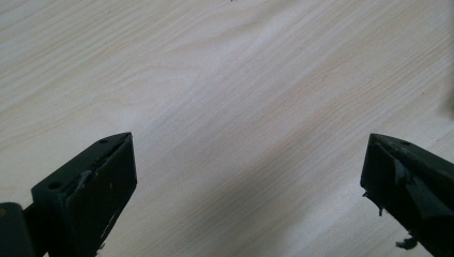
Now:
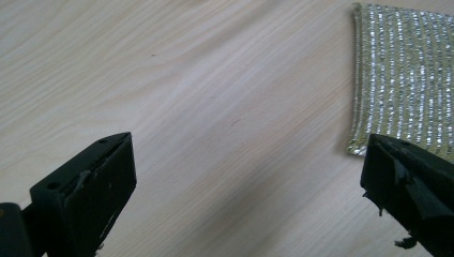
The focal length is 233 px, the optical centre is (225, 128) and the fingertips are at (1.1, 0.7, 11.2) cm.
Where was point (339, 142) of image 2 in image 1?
[446, 102]
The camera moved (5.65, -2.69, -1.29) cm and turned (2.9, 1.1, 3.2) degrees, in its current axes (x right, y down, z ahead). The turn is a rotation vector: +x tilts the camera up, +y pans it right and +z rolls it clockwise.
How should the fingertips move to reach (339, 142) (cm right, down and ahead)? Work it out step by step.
Match in image 1: (446, 102)
Lens distortion: small
Corrected for the turn = (446, 102) rotated by (-2.9, -1.1, -3.2) degrees = (435, 102)
Parallax in x = 435 - 339 = 96 px
Pixels from centre = 435 - 225 = 210 px
Depth = (focal length * move right - pixels from centre * move ahead) / parallax = (233 * 5.65 - 210 * (-1.29)) / 96 = (1316.45 - (-270.9)) / 96 = 1587.35 / 96 = 16.5 cm
Right of the camera = (x - centre x) * depth / focal length = (339 - 225) * 16.5 / 233 = 8.1 cm
Down from the camera = (y - centre y) * depth / focal length = (142 - 128) * 16.5 / 233 = 1.0 cm
Offset = (right, down, depth) - fingertips = (8.1, 1.0, 16.5) - (1.1, 0.7, 11.2) = (7.0, 0.3, 5.3) cm
Would the fingertips close on that exact spot? no
